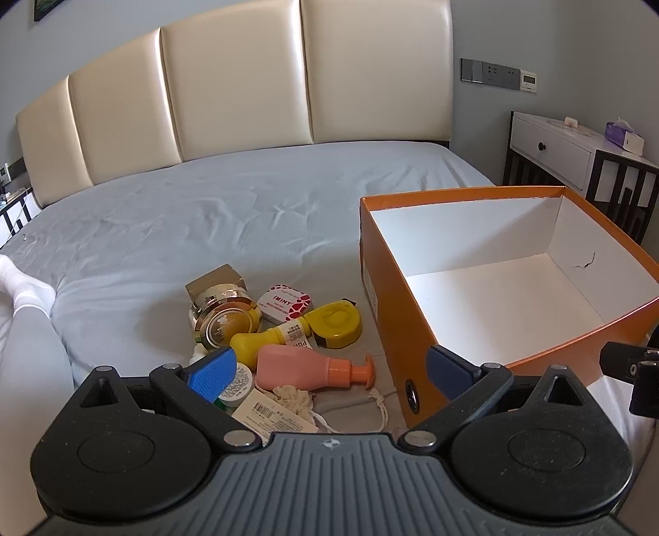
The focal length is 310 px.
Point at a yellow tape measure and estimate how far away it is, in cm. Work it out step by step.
Pixel: (338, 324)
Edge pixels: (314, 335), (360, 314)
Size in the image = sqrt((360 - 314)^2 + (335 - 314)^2) = 51 px
Actual size: about 5.2 cm
Depth = focal length * actual size / size in the image = 310 * 5.2 / 51 = 31.6 cm
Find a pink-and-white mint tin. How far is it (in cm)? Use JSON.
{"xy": [287, 307], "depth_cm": 33.8}
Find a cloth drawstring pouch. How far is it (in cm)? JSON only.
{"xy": [292, 398], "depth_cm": 23.6}
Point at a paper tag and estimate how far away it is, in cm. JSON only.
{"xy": [268, 414], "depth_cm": 22.7}
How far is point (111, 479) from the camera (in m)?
0.04
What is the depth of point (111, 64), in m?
0.68
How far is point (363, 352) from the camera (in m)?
0.30
